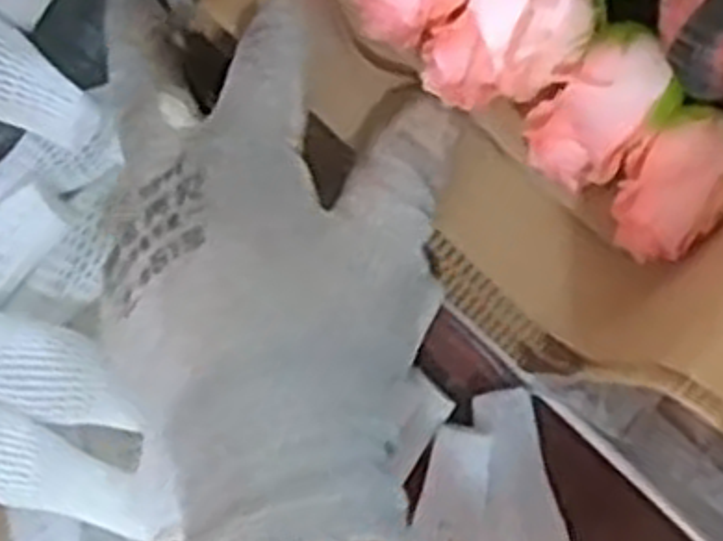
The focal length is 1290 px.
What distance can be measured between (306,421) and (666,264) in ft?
0.340

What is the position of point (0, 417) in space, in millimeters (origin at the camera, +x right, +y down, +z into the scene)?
(-108, 44, 390)

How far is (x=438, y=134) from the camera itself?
0.347 m

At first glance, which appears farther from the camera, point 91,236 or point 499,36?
point 91,236

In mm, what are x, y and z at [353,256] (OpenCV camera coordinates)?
(-2, -3, 316)

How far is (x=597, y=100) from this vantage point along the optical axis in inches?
12.79

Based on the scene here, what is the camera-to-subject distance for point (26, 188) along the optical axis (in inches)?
15.80

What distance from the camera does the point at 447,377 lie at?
0.440m

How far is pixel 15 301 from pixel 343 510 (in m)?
0.162

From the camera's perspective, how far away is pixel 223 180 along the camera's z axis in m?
0.314

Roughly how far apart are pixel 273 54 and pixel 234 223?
51 millimetres

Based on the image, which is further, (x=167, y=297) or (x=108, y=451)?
(x=108, y=451)

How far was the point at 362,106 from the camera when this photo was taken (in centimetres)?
36.4

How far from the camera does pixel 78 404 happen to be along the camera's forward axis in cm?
39.4

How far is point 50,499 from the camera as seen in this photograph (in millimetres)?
392

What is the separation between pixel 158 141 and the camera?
339mm

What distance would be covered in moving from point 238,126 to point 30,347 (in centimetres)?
11.5

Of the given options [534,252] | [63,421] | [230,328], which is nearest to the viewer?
[230,328]

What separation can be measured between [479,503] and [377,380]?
122 millimetres

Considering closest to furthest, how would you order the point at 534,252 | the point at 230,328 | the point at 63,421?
the point at 230,328 < the point at 534,252 < the point at 63,421

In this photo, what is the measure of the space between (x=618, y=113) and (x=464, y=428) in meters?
0.138

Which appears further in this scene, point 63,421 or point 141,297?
point 63,421

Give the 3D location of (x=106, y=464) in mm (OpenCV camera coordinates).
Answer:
(-77, 58, 391)
